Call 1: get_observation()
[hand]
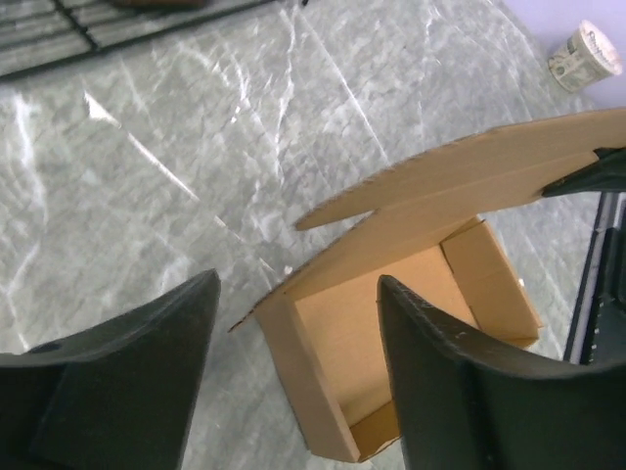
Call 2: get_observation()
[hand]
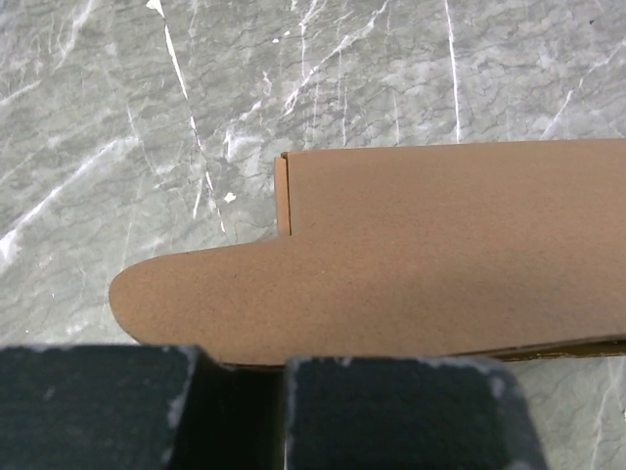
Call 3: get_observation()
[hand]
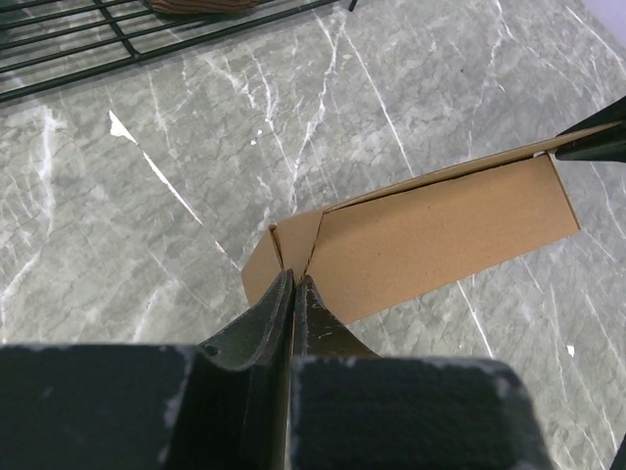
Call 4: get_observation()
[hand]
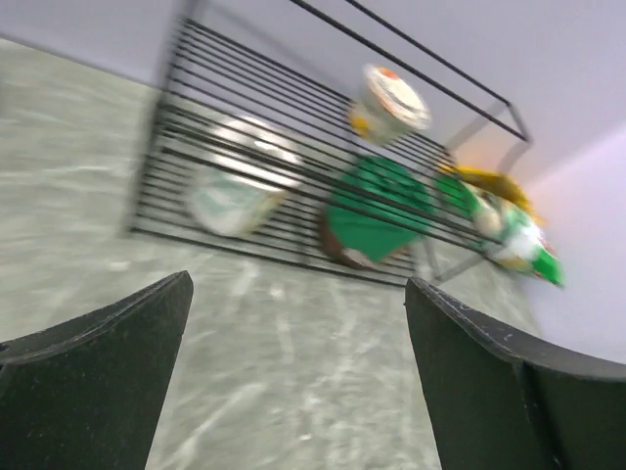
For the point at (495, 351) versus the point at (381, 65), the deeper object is the point at (381, 65).
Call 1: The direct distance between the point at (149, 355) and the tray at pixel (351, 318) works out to 7.7 inches.
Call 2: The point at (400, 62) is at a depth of 10.4 inches.
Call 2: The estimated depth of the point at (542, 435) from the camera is 7.5 inches.
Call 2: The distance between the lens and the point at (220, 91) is 9.7 inches.
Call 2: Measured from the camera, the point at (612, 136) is 10.0 inches away.
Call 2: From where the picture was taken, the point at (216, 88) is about 9.7 inches away.
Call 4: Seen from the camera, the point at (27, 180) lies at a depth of 14.6 inches.
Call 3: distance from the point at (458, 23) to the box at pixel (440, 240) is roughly 13.2 inches
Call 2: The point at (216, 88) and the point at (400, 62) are 5.0 inches apart.
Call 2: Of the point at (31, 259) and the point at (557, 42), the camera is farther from the point at (557, 42).
